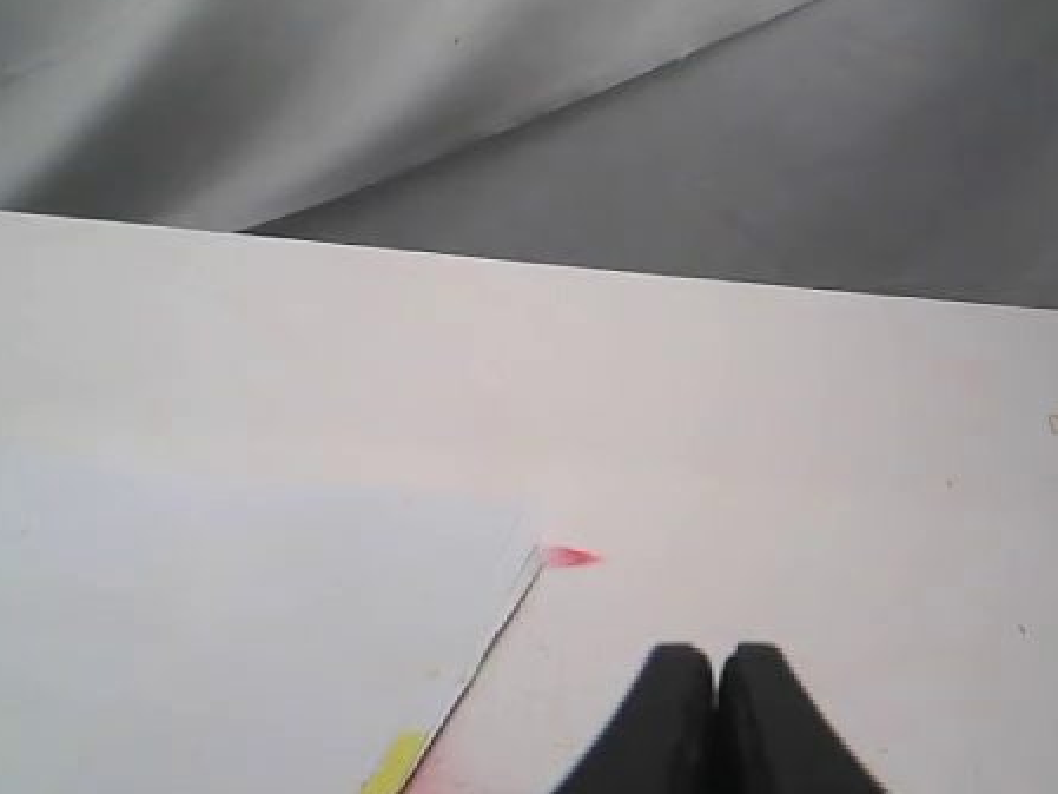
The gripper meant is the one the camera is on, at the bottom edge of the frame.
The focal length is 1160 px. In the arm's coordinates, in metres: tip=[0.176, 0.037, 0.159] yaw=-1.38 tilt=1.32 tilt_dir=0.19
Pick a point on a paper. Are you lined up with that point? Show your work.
Paper: pixel (184, 679)
Going straight down, the gripper lands: below the image
Offset right in the image ~ -0.170 m
Offset up in the image ~ 0.205 m
Image right, in the arm's axes = (cos(yaw), sin(yaw)) = (cos(-1.38), sin(-1.38)) = (0.190, -0.982)
Image up, in the arm's axes = (-sin(yaw), cos(yaw)) = (0.982, 0.190)
Move = offset right * image right + offset up * image up = -0.170 * (0.190, -0.982) + 0.205 * (0.982, 0.190) = (0.169, 0.206) m
Target = tip + move = (0.176, 0.037) + (0.169, 0.206) = (0.345, 0.243) m
Distance to move = sqrt(0.169**2 + 0.206**2) = 0.266 m
Lined up (within 0.02 m)? 0.266 >= 0.02, so no
